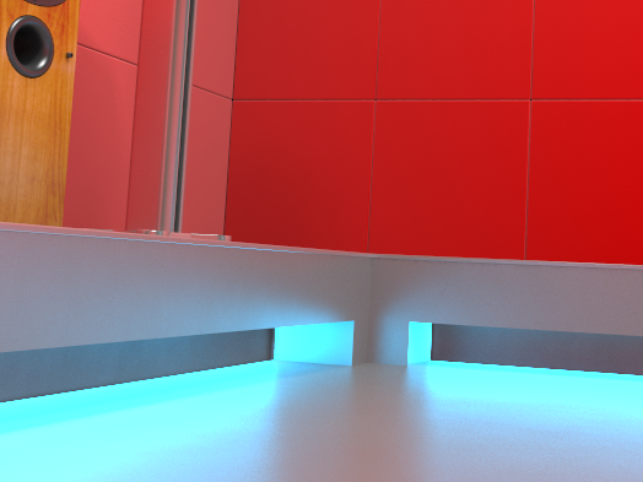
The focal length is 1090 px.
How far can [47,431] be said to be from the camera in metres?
1.41

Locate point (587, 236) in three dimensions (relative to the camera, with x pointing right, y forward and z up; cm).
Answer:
(78, 317, 1)

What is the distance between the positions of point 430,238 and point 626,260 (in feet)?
1.96

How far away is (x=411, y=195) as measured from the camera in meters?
3.37

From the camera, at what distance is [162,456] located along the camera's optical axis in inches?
49.4

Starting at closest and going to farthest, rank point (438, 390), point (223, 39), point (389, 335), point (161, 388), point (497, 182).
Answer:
point (161, 388) < point (438, 390) < point (389, 335) < point (497, 182) < point (223, 39)

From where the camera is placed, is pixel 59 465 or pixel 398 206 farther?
pixel 398 206

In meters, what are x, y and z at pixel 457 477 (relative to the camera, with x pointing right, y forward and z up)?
(0.15, 1.19, -0.25)

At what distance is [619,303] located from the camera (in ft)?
7.71

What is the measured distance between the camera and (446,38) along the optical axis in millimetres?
3349

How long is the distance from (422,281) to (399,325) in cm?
12

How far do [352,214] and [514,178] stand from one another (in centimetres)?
53

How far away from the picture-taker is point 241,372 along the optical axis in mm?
2229

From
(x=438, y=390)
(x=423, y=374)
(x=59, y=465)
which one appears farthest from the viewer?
(x=423, y=374)

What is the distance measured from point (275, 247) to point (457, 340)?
80cm

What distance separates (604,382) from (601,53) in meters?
1.23

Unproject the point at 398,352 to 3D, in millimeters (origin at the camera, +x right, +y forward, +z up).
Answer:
(178, 2534, -256)

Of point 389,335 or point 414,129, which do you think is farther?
point 414,129

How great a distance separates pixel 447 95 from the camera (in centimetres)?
334

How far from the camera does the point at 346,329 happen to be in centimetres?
248

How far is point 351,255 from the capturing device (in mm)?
2433

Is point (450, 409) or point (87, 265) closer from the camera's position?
point (87, 265)

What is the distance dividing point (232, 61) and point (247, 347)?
144cm
